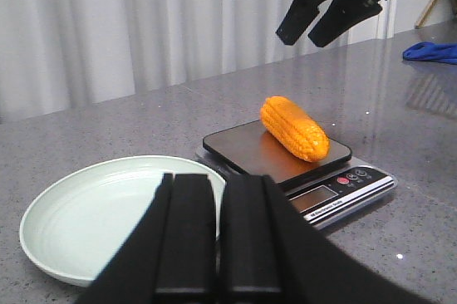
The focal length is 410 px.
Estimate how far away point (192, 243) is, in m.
0.084
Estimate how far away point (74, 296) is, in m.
0.330
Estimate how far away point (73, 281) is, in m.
0.321
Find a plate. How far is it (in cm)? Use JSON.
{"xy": [75, 226], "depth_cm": 40.9}
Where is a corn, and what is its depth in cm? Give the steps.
Location: (298, 133)
Edge pixels: (281, 143), (308, 115)
Size in pixels = √((308 − 281)² + (143 − 115)²) = 39 px
True size ≈ 4.6 cm
Distance = focal length × true size / size in pixels = 410 × 4.6 / 39 = 48.4 cm
